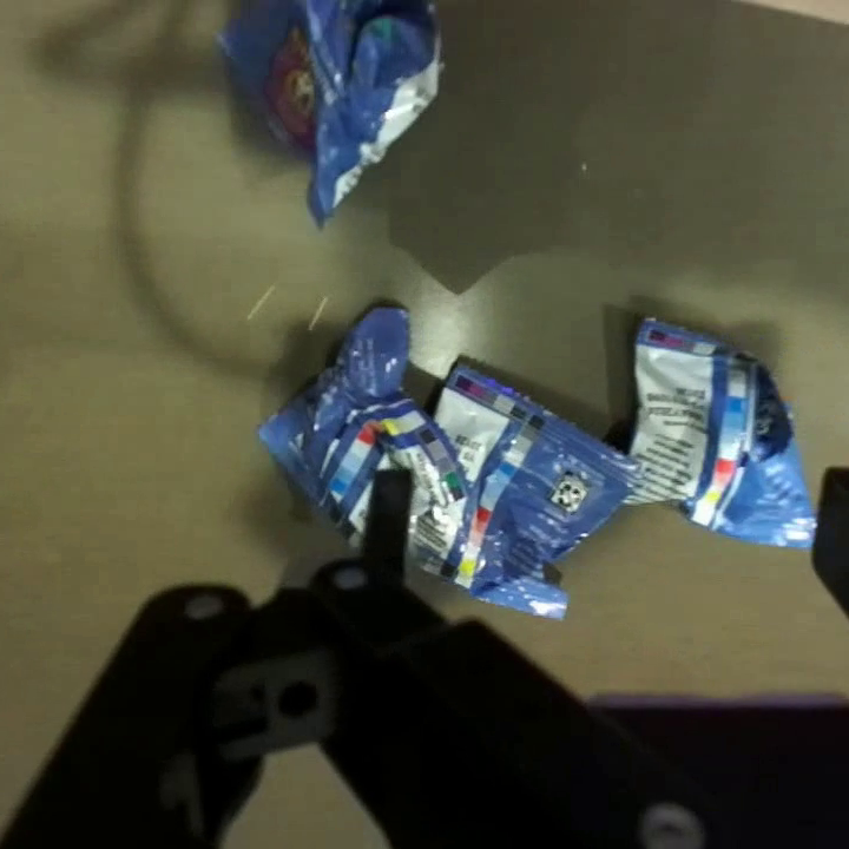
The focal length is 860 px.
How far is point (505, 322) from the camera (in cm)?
27.9
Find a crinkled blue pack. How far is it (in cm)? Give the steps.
Pixel: (711, 446)
Endpoints: (635, 428), (792, 437)
Span in pixels = sqrt((792 - 635)^2 + (437 - 428)^2) = 157 px
Physical span: about 4.8 cm
Distance = focal length * physical span / span in pixels = 860 * 4.8 / 157 = 26.3 cm
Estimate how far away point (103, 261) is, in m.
0.272
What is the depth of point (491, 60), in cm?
24.9
